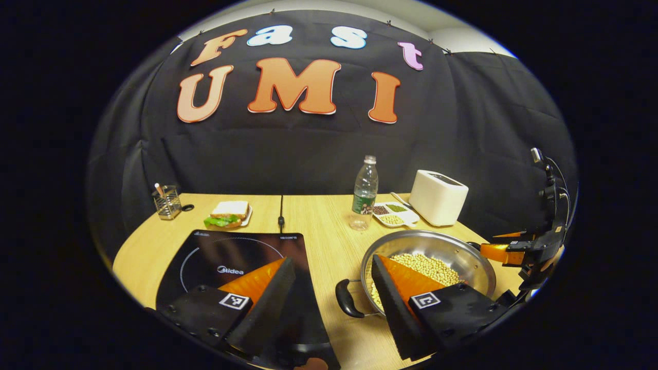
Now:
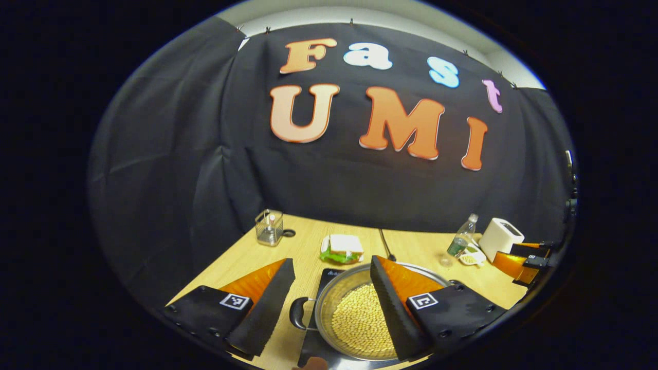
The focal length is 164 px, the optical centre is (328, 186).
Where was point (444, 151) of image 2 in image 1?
[344, 104]
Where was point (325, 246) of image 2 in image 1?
[215, 215]
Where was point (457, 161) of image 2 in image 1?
[363, 114]
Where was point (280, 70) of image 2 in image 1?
[191, 63]
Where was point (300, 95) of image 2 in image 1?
[201, 80]
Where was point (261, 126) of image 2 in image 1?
[172, 115]
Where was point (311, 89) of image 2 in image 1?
[210, 73]
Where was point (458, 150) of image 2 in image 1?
[364, 104]
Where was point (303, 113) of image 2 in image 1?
[201, 95]
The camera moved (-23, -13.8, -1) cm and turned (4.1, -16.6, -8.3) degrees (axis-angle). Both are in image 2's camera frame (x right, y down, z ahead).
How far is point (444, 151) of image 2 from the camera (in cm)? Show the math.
Match in image 1: (344, 104)
Lens distortion: too large to triangulate
Depth ≈ 58.7 cm
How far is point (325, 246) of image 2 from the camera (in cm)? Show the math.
Match in image 1: (215, 215)
Lens distortion: too large to triangulate
Depth ≈ 52.2 cm
